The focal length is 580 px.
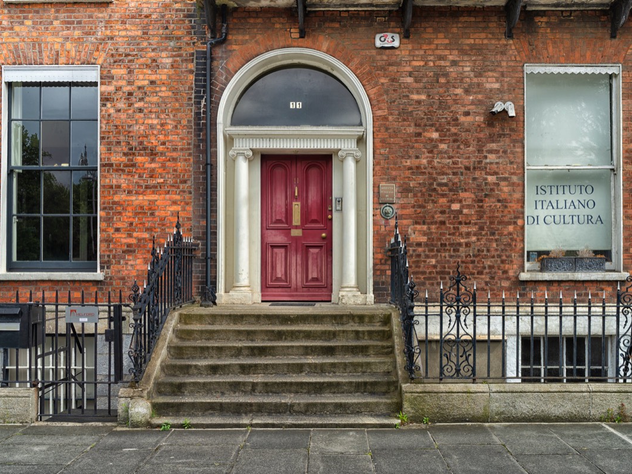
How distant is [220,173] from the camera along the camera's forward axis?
8.38 metres

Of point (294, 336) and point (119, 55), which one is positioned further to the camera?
point (119, 55)

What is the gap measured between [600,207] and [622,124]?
1.23m

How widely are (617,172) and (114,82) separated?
745cm

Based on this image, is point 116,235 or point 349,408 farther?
point 116,235

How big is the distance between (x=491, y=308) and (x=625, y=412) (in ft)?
8.36

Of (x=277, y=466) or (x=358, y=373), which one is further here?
(x=358, y=373)

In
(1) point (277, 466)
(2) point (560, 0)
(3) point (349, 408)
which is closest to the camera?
(1) point (277, 466)

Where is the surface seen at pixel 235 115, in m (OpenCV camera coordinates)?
(-1.21, -1.83, 8.68)

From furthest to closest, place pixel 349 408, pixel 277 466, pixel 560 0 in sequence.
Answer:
pixel 560 0
pixel 349 408
pixel 277 466

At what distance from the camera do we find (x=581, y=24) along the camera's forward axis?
828 centimetres

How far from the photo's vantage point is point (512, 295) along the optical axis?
26.8 feet

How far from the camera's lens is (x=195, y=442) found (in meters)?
5.29

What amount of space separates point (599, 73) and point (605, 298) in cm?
329

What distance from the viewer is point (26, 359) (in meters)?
8.36

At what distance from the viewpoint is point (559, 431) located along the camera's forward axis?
5.58 m

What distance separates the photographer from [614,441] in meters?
5.25

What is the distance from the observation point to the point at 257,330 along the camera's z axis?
6878mm

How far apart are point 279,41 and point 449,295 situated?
174 inches

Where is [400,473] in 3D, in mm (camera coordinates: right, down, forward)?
(665, 1853, 4511)

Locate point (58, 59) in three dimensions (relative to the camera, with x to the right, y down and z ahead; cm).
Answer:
(-374, -258, 842)

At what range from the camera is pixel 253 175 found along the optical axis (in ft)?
28.7

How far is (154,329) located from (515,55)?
622 centimetres
